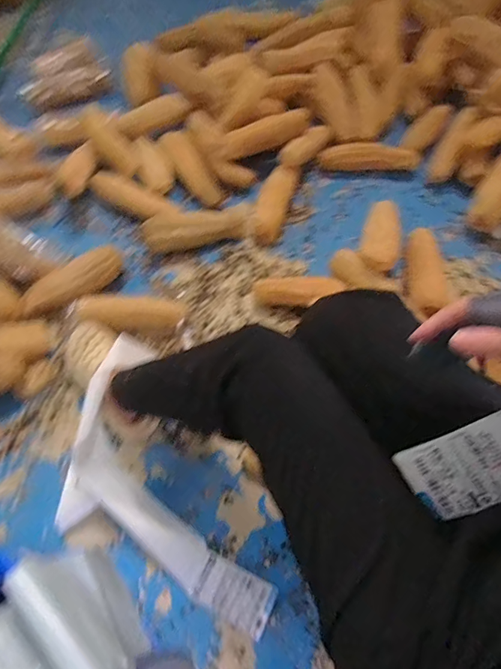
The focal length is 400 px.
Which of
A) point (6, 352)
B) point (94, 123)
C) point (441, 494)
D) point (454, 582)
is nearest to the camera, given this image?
point (454, 582)

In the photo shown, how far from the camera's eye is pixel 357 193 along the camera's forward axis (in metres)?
1.069

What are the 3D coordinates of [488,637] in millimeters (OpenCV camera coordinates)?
(192, 245, 332)

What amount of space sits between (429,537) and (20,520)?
0.703 m

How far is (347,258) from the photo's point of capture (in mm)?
883

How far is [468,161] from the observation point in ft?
3.392

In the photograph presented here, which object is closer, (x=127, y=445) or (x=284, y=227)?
(x=127, y=445)

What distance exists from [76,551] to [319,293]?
2.044ft

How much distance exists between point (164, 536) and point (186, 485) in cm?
9.0

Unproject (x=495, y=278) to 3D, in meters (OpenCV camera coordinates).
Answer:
(0.582, -0.133, 0.955)

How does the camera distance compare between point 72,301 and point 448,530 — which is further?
point 72,301

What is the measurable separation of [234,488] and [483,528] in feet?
1.502

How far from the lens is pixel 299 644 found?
655 mm

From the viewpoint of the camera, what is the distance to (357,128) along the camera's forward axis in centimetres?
116.3

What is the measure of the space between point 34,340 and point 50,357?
0.047 m

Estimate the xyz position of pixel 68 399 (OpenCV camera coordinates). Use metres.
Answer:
(-0.376, 0.133, 0.826)

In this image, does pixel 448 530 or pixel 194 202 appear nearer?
pixel 448 530

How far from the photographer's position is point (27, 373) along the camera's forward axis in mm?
819

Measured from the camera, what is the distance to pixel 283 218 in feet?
3.306

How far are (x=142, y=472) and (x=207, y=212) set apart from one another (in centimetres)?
59.1

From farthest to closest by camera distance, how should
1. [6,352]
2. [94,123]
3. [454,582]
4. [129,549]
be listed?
[94,123] > [6,352] > [129,549] > [454,582]

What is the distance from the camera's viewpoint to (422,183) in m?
1.078

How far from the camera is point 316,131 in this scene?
1.060 metres
